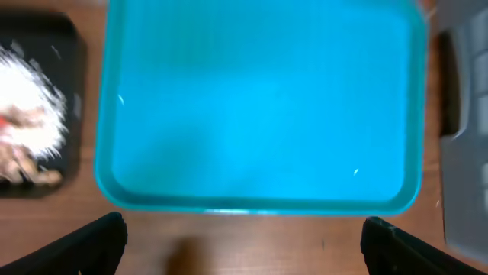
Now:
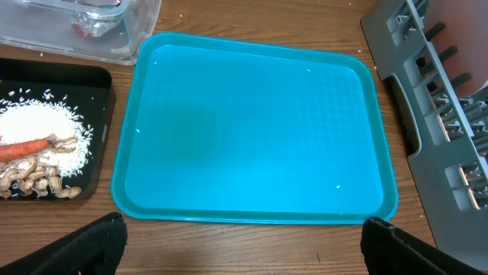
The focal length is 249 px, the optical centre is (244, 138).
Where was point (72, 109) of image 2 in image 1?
[31, 67]
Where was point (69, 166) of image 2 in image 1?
[40, 144]
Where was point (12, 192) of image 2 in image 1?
out of view
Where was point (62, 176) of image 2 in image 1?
[34, 156]
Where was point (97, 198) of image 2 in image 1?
[81, 182]
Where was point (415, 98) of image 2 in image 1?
[476, 68]
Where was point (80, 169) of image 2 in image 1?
[55, 148]
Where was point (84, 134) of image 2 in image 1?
[53, 102]
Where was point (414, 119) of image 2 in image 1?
[465, 96]
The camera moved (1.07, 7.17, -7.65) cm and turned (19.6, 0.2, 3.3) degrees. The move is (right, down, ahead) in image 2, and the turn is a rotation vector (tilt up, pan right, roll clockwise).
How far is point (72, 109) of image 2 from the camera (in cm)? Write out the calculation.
Same point in image 1: (31, 67)
Lens distortion: small
Without the rotation = (31, 67) rotated by (-19.6, -0.2, -3.3) degrees = (34, 166)
Parallax in y = 166 - 109 = 57 px
Pixels from centre = 166 - 138 = 28 px
Depth = (focal length * move down - pixels from centre * move ahead) / parallax = (249 * 7.17 - 28 * (-7.65)) / 57 = (1785.33 - (-214.2)) / 57 = 1999.53 / 57 = 35.1 cm
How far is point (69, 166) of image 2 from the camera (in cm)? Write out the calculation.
Same point in image 1: (40, 144)
Lens distortion: small
Without the rotation = (40, 144) rotated by (-19.6, -0.2, -3.3) degrees = (25, 247)
Parallax in y = 247 - 166 = 81 px
Pixels from centre = 247 - 138 = 109 px
Depth = (focal length * move down - pixels from centre * move ahead) / parallax = (249 * 7.17 - 109 * (-7.65)) / 81 = (1785.33 - (-833.85)) / 81 = 2619.18 / 81 = 32.3 cm
